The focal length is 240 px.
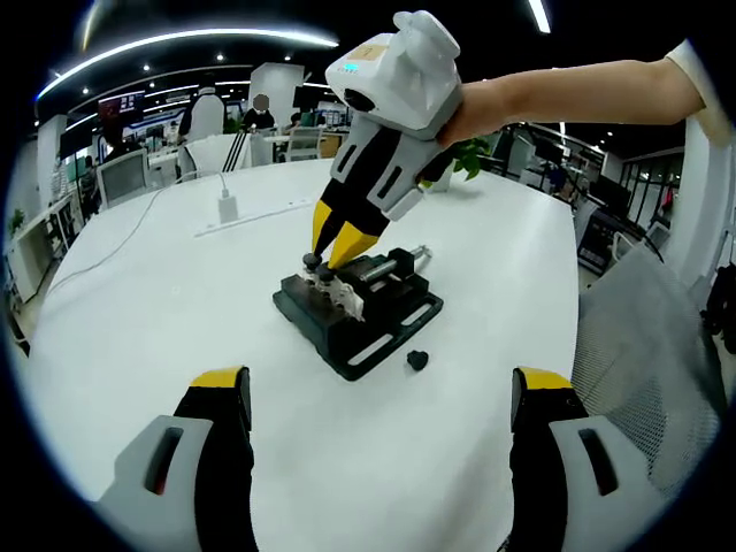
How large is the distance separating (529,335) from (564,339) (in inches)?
2.43

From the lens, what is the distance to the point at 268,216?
1.514 feet

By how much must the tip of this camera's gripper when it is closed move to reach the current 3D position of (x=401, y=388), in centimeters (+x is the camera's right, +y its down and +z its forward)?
(1.8, 4.2, 7.0)

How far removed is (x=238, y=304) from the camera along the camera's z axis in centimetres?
24.3

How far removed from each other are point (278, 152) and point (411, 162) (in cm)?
373.0

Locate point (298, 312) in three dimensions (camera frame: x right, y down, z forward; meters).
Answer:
(-0.070, 0.040, 0.209)

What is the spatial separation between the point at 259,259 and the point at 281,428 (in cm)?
24.7

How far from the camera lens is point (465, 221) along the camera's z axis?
55.9cm

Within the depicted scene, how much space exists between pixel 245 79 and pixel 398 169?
6.715m

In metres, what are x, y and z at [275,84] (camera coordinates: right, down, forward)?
(-2.317, -4.207, 4.045)

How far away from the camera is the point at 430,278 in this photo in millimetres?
331

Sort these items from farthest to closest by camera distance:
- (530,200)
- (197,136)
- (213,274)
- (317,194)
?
(197,136), (530,200), (317,194), (213,274)

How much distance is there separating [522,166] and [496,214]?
4.770m

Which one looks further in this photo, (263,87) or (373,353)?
(263,87)

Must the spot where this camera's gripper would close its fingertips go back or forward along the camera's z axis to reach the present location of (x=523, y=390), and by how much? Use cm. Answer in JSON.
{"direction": "back", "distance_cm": 3.6}

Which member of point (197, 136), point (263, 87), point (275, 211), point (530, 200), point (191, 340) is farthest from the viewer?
point (263, 87)

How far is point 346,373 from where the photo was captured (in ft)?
0.616

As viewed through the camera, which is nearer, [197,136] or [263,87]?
[197,136]

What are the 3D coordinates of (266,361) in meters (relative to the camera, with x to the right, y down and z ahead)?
(-0.098, 0.083, 0.189)

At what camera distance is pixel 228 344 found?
0.195 m

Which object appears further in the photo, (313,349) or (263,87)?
(263,87)

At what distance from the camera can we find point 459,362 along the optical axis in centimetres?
21.3

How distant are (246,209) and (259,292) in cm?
31.0

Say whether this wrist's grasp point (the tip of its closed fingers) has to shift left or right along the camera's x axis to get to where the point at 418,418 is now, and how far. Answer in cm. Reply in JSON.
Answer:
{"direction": "right", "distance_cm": 2.9}

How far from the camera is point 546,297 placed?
32.2 centimetres

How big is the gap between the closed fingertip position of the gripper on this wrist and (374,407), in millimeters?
73

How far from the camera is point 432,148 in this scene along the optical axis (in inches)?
5.81
